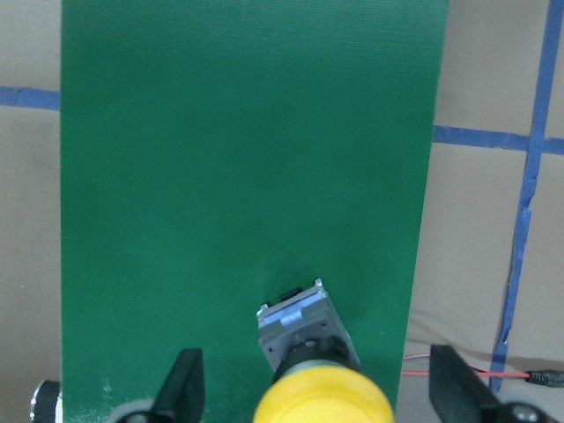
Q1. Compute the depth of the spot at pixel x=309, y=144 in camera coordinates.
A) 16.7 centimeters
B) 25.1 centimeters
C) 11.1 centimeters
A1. A

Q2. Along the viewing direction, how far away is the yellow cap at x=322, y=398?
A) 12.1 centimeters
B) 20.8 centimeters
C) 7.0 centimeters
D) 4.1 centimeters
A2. A

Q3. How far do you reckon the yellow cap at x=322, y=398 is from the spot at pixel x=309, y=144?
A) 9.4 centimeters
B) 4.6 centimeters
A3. A

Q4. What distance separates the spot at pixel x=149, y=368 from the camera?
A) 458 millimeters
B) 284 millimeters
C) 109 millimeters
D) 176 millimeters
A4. D

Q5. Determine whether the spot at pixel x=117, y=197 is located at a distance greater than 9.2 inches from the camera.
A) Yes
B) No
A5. B

